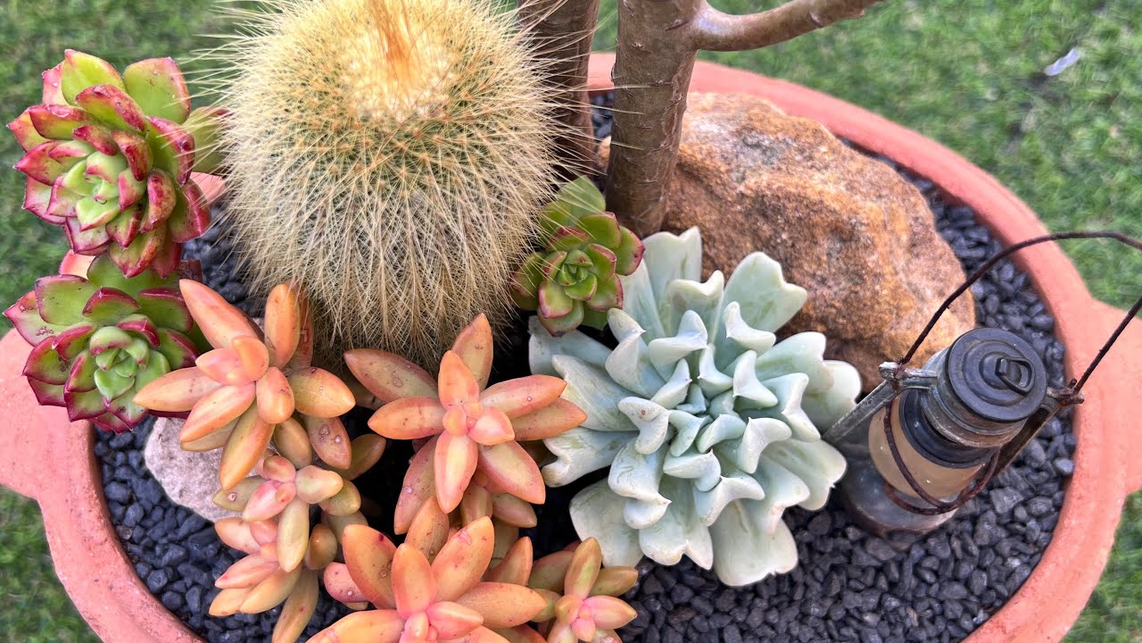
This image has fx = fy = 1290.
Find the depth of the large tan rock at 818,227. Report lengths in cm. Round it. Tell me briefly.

Looking through the camera, the large tan rock at 818,227 is about 46cm away.

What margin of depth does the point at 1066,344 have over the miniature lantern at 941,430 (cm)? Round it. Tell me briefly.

Relative to the miniature lantern at 941,430, the point at 1066,344 is further back by 11cm.

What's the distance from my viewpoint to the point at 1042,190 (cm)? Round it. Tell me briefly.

Seen from the camera, the point at 1042,190 lies at a depth of 62cm.

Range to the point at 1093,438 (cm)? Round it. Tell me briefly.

The distance between the lens and the point at 1093,438 is 47cm.

